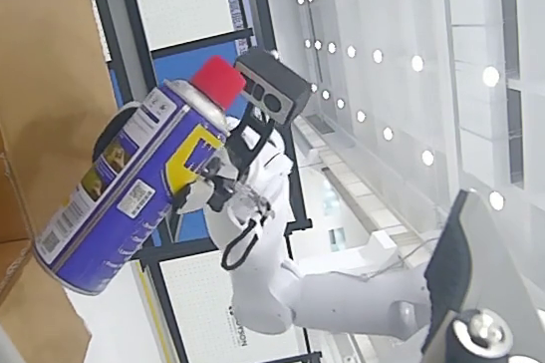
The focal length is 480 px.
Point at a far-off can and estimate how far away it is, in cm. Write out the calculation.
Location: (173, 132)
Edge pixels: (57, 278), (229, 64)
Span in pixels = √((229 − 57)² + (278 − 64)²) = 275 px
Real span ≈ 19.3 cm
Depth = focal length × real span ÷ span in pixels = 480 × 19.3 ÷ 275 = 33.7 cm
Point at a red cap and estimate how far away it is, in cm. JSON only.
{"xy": [217, 77], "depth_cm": 34.2}
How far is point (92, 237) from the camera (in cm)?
32.8
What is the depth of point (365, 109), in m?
7.626
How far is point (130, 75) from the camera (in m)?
1.097
